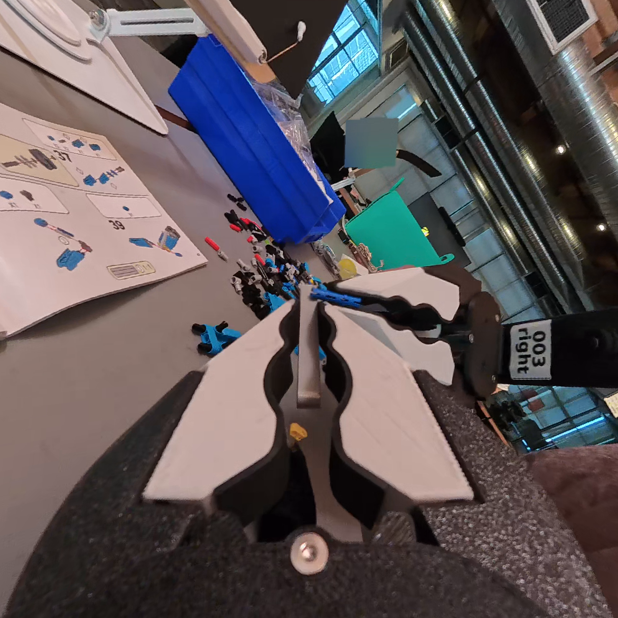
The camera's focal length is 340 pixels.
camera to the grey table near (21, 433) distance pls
12.3 cm
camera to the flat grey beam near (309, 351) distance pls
12.7 cm
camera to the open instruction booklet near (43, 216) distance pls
17.7 cm
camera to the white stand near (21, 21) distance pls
28.9 cm
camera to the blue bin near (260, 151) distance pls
49.4 cm
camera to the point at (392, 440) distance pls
7.2 cm
